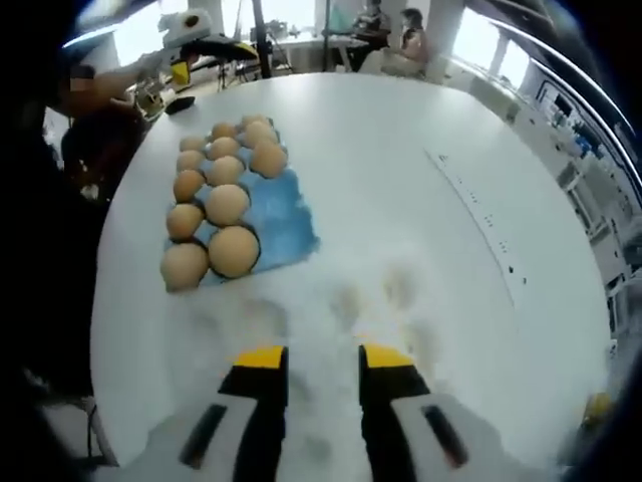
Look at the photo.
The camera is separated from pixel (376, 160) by 26.2 centimeters.
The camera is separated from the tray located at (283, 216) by 18.3 centimeters.
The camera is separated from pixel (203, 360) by 12.1 centimeters.
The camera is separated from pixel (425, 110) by 37.9 centimeters.
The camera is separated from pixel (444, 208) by 22.7 centimeters.
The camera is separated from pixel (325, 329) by 13.5 centimeters.
